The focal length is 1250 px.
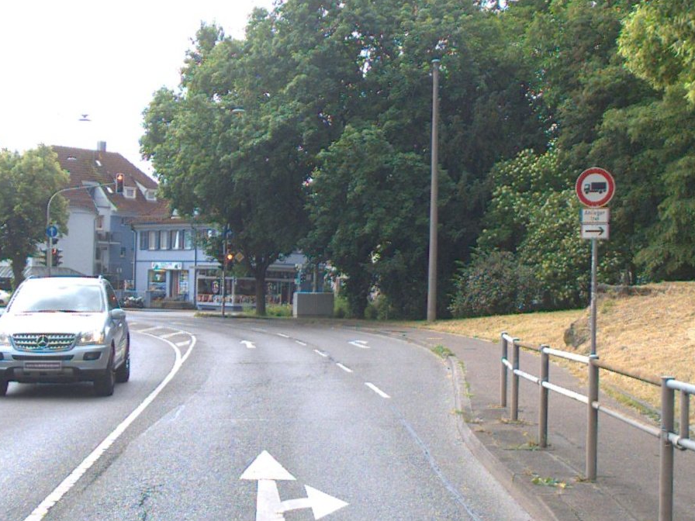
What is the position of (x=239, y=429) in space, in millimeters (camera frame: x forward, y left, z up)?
(14062, 1225, -1820)

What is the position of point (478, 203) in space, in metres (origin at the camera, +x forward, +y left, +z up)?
(54.97, -5.71, 2.36)

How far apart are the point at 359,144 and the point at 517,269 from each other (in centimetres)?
792

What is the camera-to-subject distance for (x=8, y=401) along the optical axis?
17689mm

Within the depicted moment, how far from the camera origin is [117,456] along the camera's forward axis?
11.6 m

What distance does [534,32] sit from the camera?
58.3 meters

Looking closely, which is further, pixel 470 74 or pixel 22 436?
pixel 470 74

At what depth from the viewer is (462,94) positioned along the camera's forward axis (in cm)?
5378

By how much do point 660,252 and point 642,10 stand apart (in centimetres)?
3553

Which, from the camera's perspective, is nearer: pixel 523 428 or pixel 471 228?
pixel 523 428

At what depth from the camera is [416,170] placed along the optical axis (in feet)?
168

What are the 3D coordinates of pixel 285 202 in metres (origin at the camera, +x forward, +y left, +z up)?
(60.10, 2.95, 2.62)

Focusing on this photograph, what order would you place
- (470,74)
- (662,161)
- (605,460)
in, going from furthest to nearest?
(470,74), (662,161), (605,460)

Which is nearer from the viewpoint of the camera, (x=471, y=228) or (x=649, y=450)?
(x=649, y=450)

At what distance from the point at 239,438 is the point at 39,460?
2.59 meters

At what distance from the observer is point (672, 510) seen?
8.44 m

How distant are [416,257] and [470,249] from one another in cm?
424

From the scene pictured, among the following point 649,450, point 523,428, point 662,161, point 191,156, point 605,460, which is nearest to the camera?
point 605,460

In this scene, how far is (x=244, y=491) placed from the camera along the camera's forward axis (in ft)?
31.6

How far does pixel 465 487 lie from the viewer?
33.1 feet

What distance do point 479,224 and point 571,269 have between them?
223 inches

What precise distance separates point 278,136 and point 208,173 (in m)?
10.2

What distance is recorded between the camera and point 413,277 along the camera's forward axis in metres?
52.7
